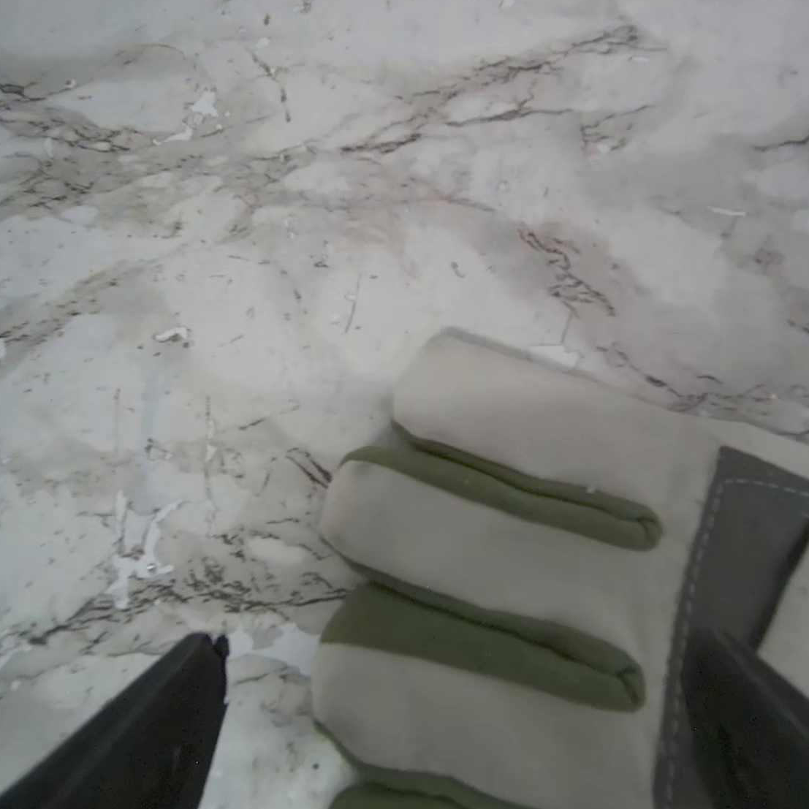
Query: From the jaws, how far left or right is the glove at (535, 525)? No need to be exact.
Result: Close to 1 inch to the right.
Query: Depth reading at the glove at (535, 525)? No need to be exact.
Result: Depth: 5 inches.
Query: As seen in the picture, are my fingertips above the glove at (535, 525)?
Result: No.
